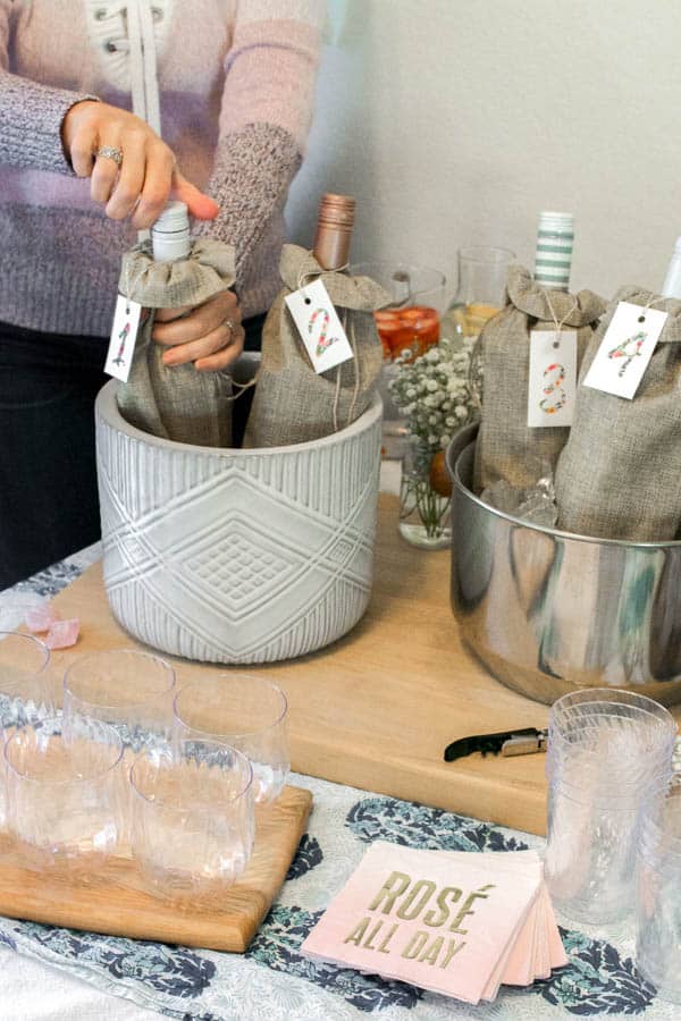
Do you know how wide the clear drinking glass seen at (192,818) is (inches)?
About 3.2 inches.

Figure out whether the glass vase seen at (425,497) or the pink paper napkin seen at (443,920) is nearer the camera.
The pink paper napkin.

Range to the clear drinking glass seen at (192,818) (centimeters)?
About 115.2 centimeters.

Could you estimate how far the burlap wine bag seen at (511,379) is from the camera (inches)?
About 54.7 inches.

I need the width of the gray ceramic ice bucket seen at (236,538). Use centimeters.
About 23.7 centimeters.

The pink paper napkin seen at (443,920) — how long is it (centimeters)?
About 15.3 centimeters.

